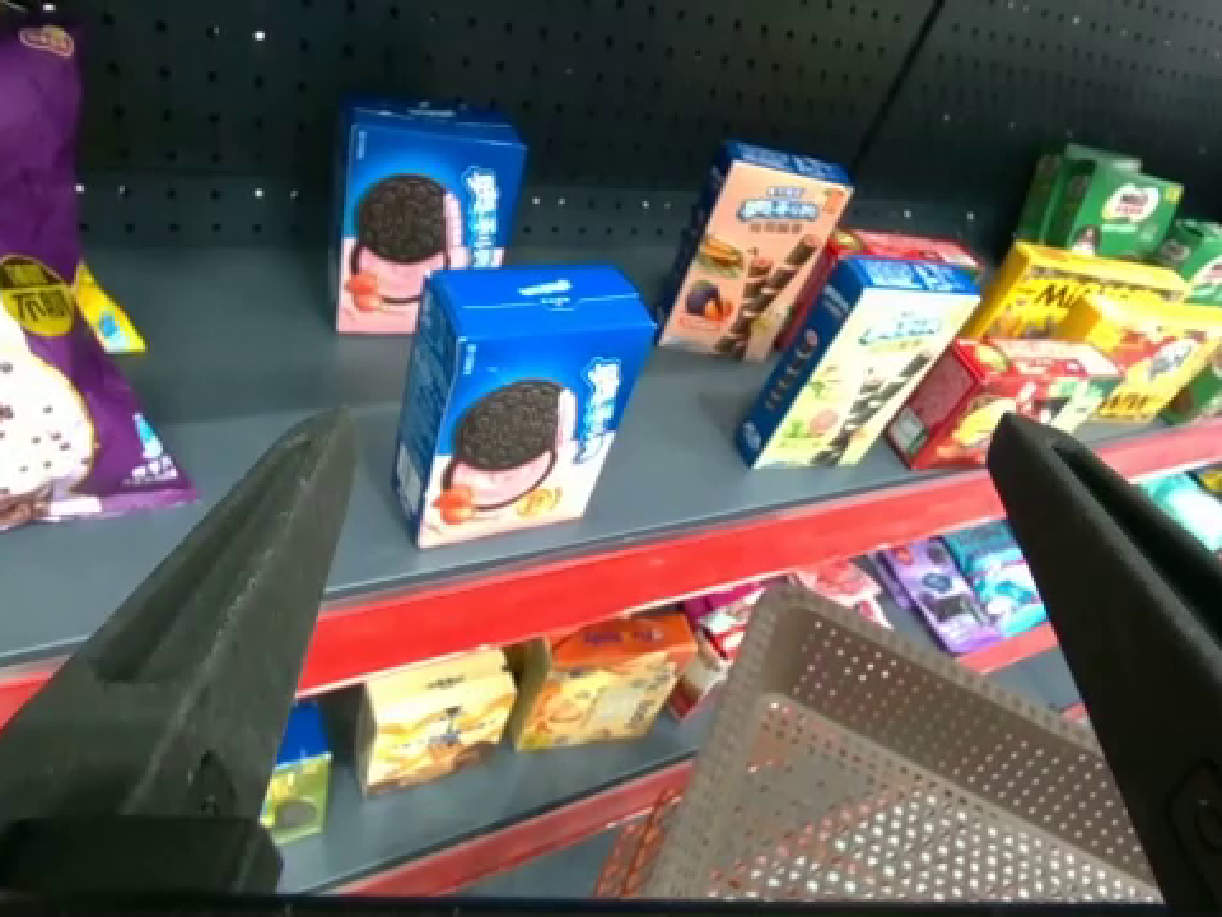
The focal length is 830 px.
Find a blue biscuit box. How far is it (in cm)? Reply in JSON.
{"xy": [530, 332], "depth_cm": 35.5}
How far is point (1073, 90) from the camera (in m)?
0.804
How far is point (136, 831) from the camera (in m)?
0.063
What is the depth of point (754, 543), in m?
0.522
